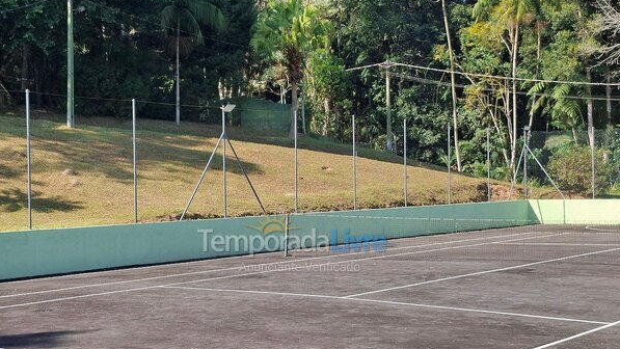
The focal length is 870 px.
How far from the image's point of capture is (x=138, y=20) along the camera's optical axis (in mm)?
45792

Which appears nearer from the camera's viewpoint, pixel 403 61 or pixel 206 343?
pixel 206 343

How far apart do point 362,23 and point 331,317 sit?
4200 centimetres

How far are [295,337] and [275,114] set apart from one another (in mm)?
43113

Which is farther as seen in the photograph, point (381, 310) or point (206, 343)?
point (381, 310)

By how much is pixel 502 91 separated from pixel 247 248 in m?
27.9

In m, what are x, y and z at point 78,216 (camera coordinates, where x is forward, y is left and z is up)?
(28.29, 7.55, -1.37)

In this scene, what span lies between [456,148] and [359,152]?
19.4 feet

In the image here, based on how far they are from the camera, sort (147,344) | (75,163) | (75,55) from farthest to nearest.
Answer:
(75,55)
(75,163)
(147,344)

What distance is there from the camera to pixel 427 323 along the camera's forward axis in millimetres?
13859

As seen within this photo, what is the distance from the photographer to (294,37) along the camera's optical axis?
49.5 metres

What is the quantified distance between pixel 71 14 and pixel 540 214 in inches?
928

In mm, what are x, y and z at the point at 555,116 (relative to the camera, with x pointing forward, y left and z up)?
(49094, -13717, 3225)

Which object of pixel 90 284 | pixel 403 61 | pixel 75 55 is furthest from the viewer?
pixel 403 61

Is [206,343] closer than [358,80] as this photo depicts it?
Yes

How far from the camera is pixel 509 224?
40.2m

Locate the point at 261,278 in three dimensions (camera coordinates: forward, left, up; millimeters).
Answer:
(20497, 1153, -2459)

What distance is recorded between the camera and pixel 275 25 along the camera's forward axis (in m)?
50.1

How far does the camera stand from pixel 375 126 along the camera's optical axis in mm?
57715

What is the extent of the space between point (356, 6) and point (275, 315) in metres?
42.7

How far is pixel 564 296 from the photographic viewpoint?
16957mm

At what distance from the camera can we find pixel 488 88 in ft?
171

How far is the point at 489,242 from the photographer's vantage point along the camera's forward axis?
102 ft
